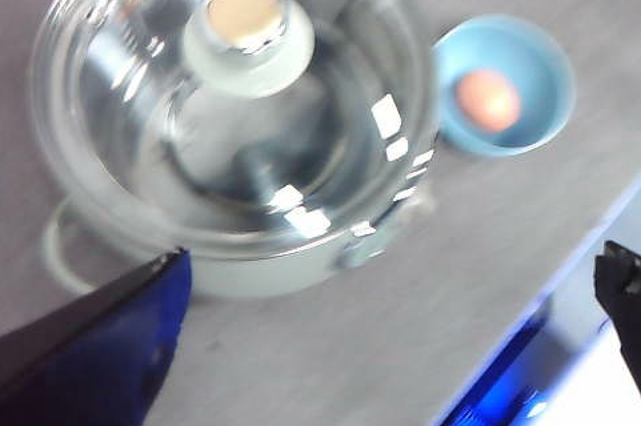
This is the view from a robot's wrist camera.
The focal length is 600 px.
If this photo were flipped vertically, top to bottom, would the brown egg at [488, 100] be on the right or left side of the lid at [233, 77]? Right.
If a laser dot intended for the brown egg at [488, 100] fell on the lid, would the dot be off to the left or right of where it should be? Left.
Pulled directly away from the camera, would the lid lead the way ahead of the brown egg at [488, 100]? No.
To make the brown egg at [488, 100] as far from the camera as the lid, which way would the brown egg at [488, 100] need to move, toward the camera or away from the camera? Toward the camera.
